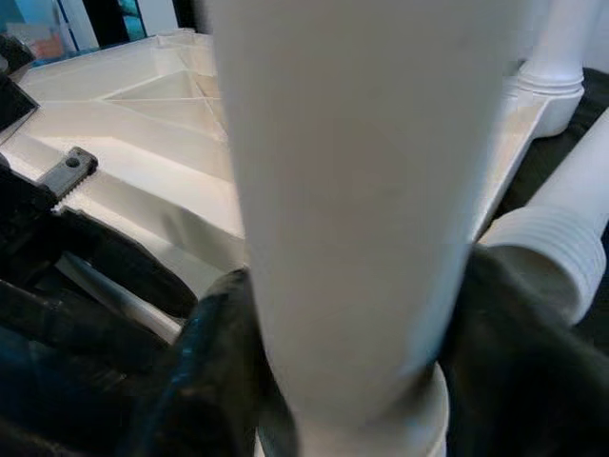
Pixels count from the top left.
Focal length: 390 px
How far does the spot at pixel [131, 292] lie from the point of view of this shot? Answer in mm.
approximately 172 millimetres
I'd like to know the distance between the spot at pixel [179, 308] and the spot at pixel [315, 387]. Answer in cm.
approximately 12 centimetres
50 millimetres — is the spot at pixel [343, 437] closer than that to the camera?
nope
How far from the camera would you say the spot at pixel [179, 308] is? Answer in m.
approximately 0.17 metres
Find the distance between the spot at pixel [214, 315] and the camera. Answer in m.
approximately 0.06 metres
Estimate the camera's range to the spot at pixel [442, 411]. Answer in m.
approximately 0.07 metres
